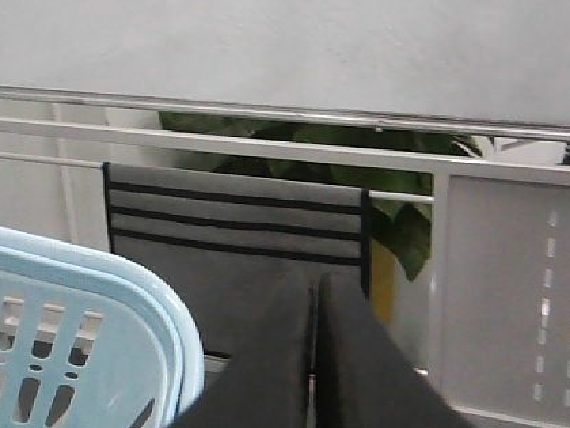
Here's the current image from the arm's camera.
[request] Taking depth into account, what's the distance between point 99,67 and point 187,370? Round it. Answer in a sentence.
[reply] Point 99,67 and point 187,370 are 0.77m apart.
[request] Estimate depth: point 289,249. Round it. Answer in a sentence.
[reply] The scene depth at point 289,249 is 0.94m.
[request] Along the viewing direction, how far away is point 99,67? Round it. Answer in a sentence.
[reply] The picture puts point 99,67 at a depth of 0.95m.
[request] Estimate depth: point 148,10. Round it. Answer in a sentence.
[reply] The estimated depth of point 148,10 from the camera is 0.90m.
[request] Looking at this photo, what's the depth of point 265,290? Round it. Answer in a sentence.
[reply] The distance from the camera to point 265,290 is 0.98m.
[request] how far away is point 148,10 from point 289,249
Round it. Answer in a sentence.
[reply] As the crow flies, point 289,249 to point 148,10 is 0.38m.
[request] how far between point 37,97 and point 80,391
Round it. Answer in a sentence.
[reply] The Euclidean distance from point 37,97 to point 80,391 measures 0.78m.
